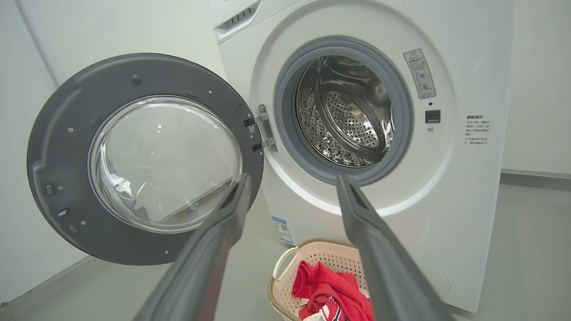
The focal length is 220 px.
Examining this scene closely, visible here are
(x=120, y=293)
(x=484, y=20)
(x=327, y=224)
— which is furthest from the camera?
(x=120, y=293)

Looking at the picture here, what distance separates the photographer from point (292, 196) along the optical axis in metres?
0.656

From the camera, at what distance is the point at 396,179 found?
46.0cm

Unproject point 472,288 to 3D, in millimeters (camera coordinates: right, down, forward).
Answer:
(400, 235, 446)

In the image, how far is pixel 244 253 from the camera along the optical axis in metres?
0.903

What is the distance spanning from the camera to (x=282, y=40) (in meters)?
0.458

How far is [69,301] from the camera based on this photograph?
0.889 meters

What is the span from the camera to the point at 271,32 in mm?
454

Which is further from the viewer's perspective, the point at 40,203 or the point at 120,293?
the point at 120,293

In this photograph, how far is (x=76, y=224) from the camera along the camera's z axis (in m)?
0.392

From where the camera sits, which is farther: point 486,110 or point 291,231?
point 291,231

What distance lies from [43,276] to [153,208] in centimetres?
112.6

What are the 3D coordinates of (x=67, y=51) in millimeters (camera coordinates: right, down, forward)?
(-1029, -605, 982)

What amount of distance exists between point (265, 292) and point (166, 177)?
469mm

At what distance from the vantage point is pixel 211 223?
0.082m

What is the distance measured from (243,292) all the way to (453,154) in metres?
0.693

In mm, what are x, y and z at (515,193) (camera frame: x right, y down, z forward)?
(882, 57, 795)

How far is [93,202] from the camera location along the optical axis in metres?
0.402

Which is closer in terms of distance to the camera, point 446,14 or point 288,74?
point 446,14

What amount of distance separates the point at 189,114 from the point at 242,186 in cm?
44.9

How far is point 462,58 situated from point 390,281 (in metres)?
0.380

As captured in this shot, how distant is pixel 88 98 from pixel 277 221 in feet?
1.949

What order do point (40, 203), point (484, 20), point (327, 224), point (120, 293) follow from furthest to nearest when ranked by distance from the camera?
point (120, 293) → point (327, 224) → point (40, 203) → point (484, 20)
